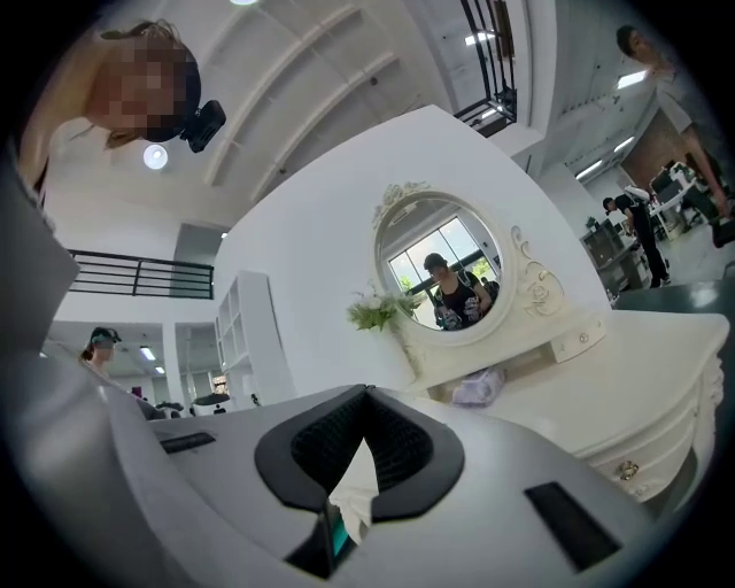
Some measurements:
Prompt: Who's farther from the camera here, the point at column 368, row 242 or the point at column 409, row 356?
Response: the point at column 368, row 242

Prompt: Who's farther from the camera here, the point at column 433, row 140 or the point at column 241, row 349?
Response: the point at column 241, row 349

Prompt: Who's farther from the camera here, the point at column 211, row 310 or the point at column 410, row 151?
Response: the point at column 211, row 310

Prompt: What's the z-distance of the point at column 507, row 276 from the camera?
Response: about 46 cm

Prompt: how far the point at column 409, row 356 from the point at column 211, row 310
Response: about 360 cm

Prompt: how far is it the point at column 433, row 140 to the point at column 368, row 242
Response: about 58 cm

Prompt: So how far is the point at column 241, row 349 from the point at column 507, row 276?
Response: about 161 cm

